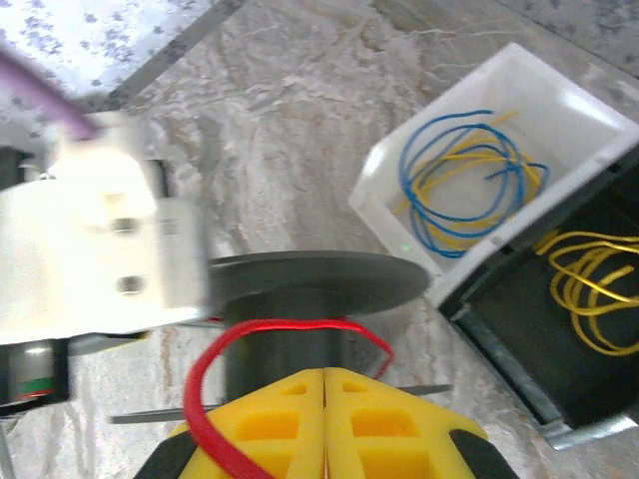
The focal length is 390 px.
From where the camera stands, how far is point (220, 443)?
0.06m

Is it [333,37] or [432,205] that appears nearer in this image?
[432,205]

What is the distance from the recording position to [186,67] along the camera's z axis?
52.6 cm

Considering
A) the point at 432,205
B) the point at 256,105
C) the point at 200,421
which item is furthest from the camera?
the point at 256,105

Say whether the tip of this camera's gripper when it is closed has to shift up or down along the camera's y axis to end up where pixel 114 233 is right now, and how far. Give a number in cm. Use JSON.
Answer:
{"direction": "up", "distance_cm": 3.8}

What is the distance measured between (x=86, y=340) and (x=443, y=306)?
0.24 m

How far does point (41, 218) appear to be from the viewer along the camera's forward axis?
12.6 cm

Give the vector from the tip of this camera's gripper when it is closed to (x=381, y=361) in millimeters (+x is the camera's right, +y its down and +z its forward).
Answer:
(51, 69, 240)

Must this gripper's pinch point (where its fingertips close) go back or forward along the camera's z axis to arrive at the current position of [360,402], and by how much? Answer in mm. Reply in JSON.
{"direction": "back", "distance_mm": 21}

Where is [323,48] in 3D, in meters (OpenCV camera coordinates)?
(0.004, -0.231, 0.468)

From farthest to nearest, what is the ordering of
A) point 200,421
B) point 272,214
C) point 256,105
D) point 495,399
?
point 256,105, point 272,214, point 495,399, point 200,421

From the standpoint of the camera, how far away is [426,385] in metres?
0.32

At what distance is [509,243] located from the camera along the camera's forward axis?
26.0 centimetres

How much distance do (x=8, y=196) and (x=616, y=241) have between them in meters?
0.38

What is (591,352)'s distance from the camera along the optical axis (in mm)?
287

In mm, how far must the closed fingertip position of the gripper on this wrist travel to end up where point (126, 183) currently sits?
85

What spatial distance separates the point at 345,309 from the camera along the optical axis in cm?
23.5

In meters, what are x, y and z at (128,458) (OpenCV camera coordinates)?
(-0.184, 0.209, 0.369)

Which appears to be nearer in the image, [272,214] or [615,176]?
[615,176]

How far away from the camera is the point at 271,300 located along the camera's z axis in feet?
0.70

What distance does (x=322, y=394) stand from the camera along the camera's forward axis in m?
0.08

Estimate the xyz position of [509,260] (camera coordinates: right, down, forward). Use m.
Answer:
(0.128, 0.014, 0.264)

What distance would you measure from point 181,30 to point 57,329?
0.58m

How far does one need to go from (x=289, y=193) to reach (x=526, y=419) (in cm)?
29.2

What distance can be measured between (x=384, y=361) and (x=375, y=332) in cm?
2.6
